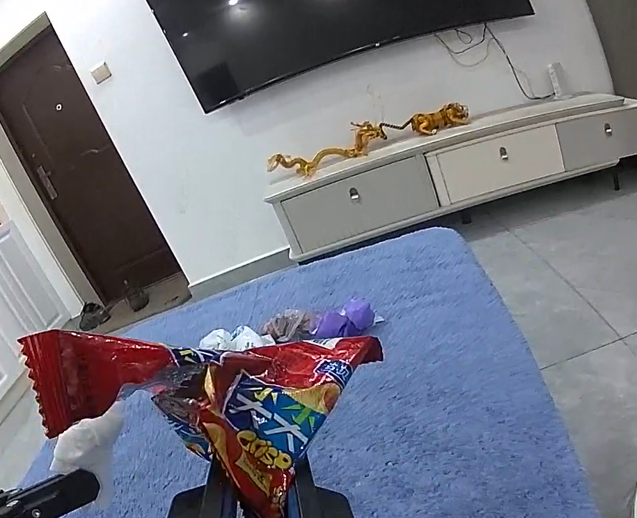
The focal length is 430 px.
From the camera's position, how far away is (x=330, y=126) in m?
1.829

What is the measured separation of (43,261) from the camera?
249.1 centimetres

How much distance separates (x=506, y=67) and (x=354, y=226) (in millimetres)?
1072

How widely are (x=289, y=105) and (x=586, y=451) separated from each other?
5.419ft

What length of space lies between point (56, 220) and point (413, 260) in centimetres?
285.1

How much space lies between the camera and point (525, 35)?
1645 mm

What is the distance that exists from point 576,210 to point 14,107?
330.5cm

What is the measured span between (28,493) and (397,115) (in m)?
1.883

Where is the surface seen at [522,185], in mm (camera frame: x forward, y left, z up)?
(1630, -848, 339)

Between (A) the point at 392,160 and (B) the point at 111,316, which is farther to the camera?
(B) the point at 111,316

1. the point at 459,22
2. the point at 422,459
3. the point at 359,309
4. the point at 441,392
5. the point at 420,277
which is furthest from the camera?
the point at 459,22

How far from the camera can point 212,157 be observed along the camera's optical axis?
1.885 metres

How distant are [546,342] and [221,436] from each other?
1.083 metres

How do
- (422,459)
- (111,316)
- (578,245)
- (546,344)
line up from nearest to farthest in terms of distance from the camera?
1. (422,459)
2. (546,344)
3. (578,245)
4. (111,316)

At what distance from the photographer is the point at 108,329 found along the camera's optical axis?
7.716 feet

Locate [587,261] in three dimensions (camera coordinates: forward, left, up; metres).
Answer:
(1.224, -0.893, 0.039)

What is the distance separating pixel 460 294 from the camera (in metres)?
0.428

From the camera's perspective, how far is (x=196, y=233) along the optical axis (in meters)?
2.031

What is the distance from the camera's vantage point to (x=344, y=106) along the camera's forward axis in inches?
70.58

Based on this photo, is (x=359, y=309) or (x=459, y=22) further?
(x=459, y=22)

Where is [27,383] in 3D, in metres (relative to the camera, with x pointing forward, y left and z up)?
(2.045, 1.727, -0.678)

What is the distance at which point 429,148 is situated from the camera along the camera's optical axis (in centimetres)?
159.0

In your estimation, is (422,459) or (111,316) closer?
(422,459)
